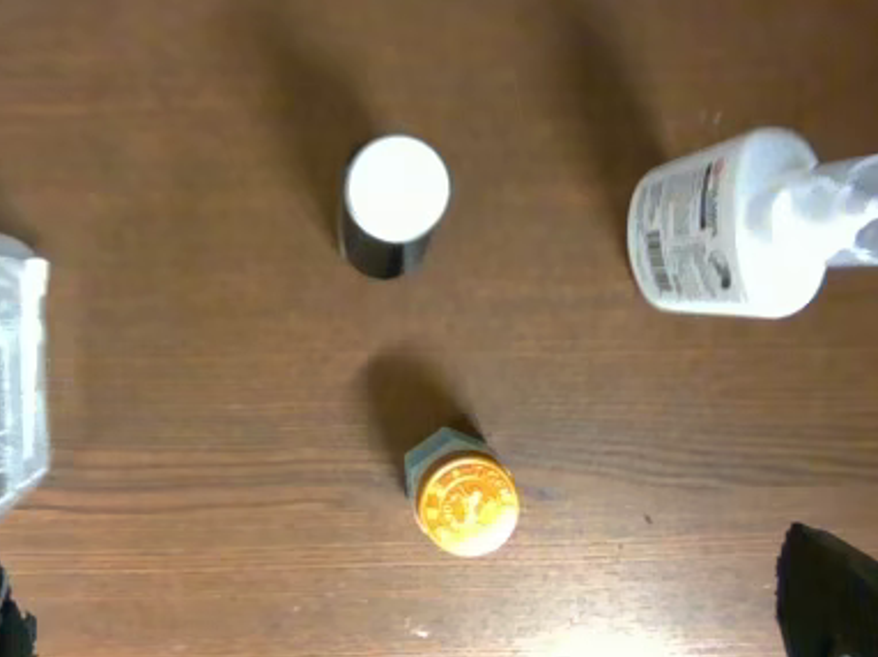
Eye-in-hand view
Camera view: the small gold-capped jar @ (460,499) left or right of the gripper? Easy: right.
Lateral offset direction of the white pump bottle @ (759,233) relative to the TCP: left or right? The white pump bottle @ (759,233)? right.
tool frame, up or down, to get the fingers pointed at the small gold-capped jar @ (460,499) Move down.
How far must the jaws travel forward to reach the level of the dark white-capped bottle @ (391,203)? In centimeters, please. Close to 14.1 centimeters.
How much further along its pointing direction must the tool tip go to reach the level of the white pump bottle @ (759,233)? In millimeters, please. About 153 millimeters along the axis.
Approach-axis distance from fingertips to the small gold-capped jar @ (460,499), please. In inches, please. Something like 6.2 inches.
